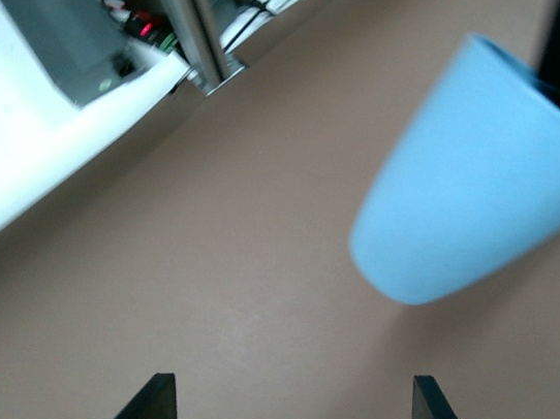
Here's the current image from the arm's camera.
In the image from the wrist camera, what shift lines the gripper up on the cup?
Before approaching the cup, the arm must first move 10.1 centimeters to the right and 8.3 centimeters up.
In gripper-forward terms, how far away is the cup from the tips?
The fingertips would draw even with the cup after a forward move of 6.7 centimeters.
